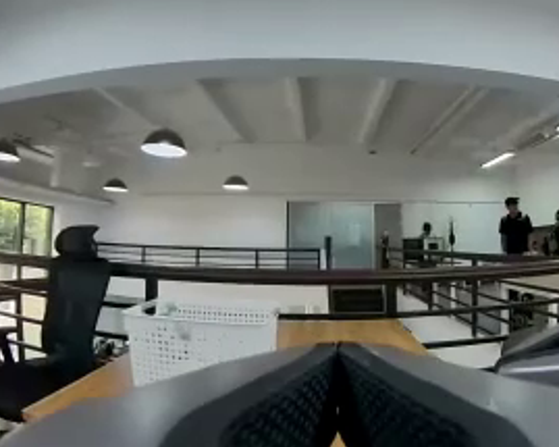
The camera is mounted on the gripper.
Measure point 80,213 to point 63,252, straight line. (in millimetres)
I get 6976 millimetres.
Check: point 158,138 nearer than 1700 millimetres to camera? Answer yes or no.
No
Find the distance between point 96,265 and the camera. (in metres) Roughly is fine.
Looks like 1.47 metres.
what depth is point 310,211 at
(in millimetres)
It's roughly 6714 millimetres from the lens.
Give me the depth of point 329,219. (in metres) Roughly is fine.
6.66 metres, roughly.
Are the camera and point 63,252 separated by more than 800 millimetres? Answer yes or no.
Yes
